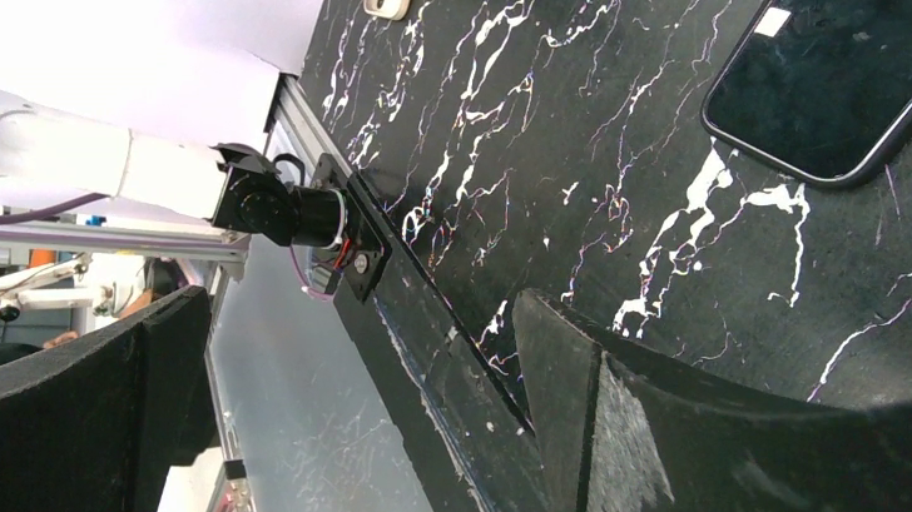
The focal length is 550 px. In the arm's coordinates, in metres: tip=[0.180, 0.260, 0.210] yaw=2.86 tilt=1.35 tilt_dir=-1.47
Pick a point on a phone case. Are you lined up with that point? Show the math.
Phone case: pixel (883, 149)
Spot straight below the gripper: (732, 325)
Offset right in the image: about 0.069 m
Offset up in the image: about 0.057 m
Image right, in the arm's axes = (cos(yaw), sin(yaw)) = (cos(2.86), sin(2.86)) = (-0.961, 0.278)
Image up, in the arm's axes = (-sin(yaw), cos(yaw)) = (-0.278, -0.961)
Move = offset right * image right + offset up * image up = 0.069 * (-0.961, 0.278) + 0.057 * (-0.278, -0.961) = (-0.082, -0.036) m
New position = tip + move = (0.180, 0.260) + (-0.082, -0.036) = (0.098, 0.224) m
Length of the move = sqrt((-0.082)^2 + (-0.036)^2) = 0.090 m
Lined up (within 0.02 m)? 0.090 >= 0.02, so no
